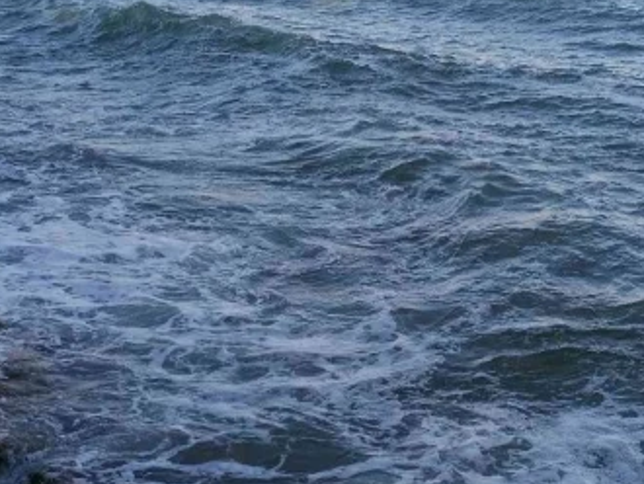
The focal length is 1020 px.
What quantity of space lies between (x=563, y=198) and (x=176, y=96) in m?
9.96

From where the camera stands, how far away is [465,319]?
9.61 m

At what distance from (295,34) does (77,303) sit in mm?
17136

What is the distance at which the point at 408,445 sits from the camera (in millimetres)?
7469

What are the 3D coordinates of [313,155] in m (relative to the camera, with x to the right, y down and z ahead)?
(-0.12, -1.32, 15.89)

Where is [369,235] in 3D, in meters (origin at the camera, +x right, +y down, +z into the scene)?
(0.58, -0.08, 12.28)

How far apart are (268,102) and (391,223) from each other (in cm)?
775

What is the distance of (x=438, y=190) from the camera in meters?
13.8

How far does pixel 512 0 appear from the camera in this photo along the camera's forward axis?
3386cm

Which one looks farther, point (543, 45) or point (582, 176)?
point (543, 45)

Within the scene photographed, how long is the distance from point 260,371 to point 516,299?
9.30 feet

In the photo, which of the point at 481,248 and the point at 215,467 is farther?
the point at 481,248

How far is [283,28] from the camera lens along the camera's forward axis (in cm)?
2832

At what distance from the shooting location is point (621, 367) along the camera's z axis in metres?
8.59

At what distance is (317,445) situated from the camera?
7.51 metres

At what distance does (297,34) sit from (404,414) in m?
19.5

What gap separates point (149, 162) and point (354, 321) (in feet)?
22.2

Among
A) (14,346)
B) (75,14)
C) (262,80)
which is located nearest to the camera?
(14,346)

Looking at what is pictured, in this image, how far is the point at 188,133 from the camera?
17.6 metres

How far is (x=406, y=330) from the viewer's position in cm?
941

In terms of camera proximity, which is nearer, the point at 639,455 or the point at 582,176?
the point at 639,455

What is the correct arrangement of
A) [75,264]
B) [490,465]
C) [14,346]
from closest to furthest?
1. [490,465]
2. [14,346]
3. [75,264]

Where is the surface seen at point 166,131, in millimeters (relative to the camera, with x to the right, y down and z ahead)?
(-2580, -1836, 17752)
